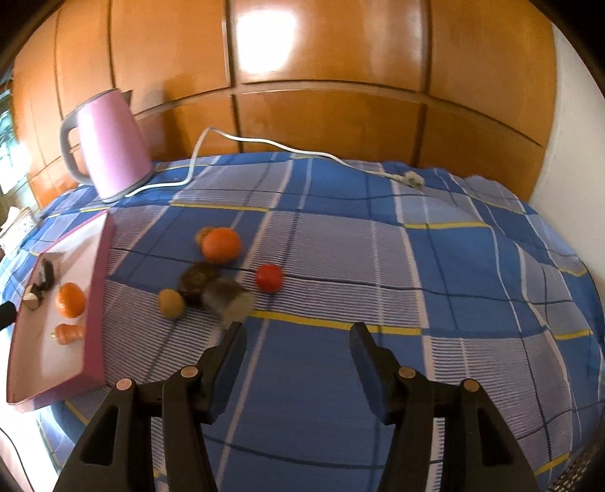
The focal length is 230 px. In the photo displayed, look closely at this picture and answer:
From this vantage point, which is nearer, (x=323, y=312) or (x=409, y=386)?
(x=409, y=386)

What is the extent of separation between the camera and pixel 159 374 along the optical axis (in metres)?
0.143

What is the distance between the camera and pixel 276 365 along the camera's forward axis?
0.514 feet

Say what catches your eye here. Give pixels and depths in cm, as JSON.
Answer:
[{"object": "small round red tomato", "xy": [269, 277], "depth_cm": 19.5}]

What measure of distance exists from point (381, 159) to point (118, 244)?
509 mm

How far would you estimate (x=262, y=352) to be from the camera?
0.541 ft

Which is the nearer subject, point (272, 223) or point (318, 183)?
point (272, 223)

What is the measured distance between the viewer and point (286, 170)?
382 millimetres

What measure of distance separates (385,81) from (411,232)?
314mm

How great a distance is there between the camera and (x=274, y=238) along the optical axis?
26.2 centimetres

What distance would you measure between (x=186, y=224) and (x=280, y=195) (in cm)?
13.8

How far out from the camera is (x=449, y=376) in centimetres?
13.8

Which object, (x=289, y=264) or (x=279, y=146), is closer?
(x=289, y=264)

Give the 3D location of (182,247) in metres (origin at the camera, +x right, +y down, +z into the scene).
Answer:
(-0.137, -0.020, 0.253)

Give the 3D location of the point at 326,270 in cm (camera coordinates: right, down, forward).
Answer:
(2.8, 0.6, 22.5)

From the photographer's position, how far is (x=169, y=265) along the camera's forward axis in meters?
0.232

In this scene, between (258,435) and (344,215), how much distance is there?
258 millimetres

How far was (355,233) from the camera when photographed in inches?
10.41
